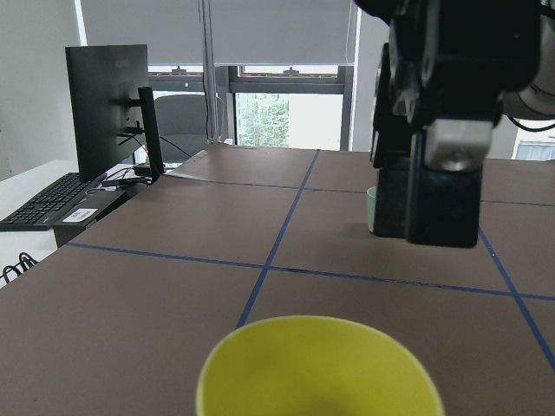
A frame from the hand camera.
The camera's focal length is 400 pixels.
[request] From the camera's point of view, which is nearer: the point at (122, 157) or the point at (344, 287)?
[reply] Closer: the point at (344, 287)
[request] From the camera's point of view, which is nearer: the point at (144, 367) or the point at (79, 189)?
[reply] Closer: the point at (144, 367)
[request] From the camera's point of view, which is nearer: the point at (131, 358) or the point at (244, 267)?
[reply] Closer: the point at (131, 358)
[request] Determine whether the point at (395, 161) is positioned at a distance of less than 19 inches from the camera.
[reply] yes
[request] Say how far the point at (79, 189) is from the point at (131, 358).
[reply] Estimated: 37.1 inches.
